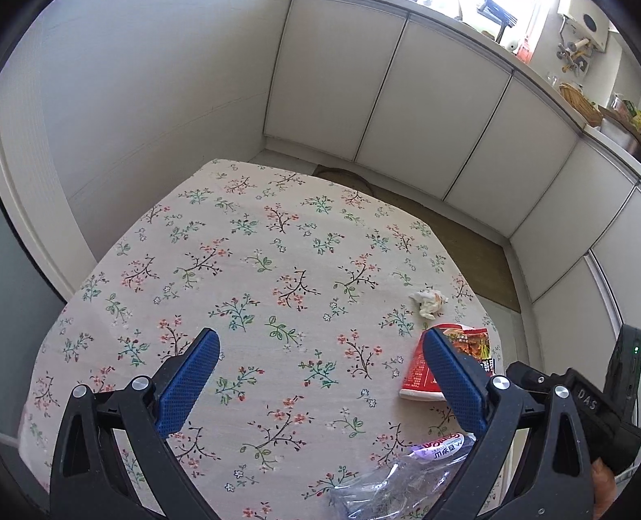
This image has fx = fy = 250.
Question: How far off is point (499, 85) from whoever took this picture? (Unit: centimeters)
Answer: Approximately 52.5 centimeters.

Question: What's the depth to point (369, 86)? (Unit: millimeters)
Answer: Approximately 695 millimeters.

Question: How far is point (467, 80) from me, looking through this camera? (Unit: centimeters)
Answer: Approximately 56.6 centimeters.

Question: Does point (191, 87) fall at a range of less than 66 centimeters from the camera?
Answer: Yes.

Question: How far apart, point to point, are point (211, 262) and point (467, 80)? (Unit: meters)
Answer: Approximately 0.906 meters.

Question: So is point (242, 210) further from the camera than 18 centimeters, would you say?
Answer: Yes.

